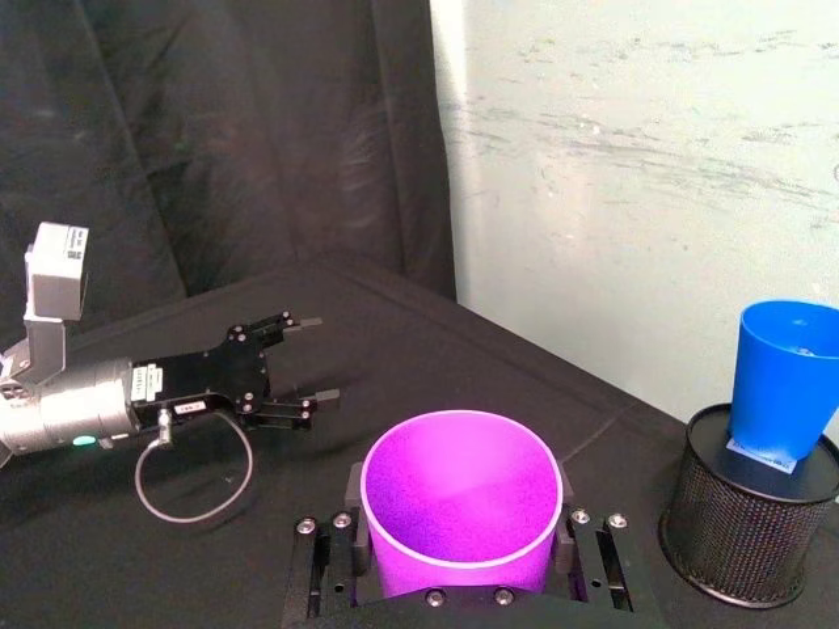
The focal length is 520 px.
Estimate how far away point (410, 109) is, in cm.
87.0
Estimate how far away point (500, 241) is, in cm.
102.1
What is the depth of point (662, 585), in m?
0.342
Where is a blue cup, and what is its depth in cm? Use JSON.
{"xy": [785, 380], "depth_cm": 27.4}
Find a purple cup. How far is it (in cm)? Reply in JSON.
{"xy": [459, 503], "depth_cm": 16.9}
